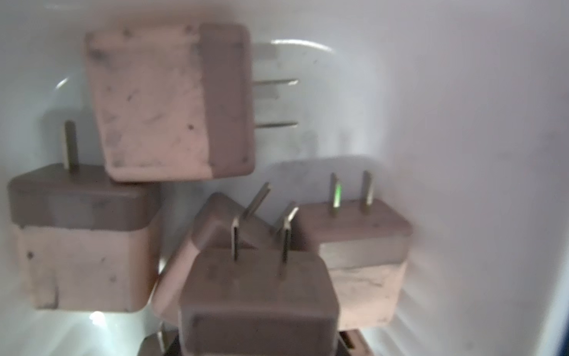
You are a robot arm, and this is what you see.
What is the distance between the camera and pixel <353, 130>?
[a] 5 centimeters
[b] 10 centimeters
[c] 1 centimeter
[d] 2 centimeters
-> b
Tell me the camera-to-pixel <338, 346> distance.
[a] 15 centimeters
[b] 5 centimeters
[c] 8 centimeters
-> c
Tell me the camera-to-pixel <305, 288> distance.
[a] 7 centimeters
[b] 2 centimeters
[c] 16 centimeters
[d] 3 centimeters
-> a
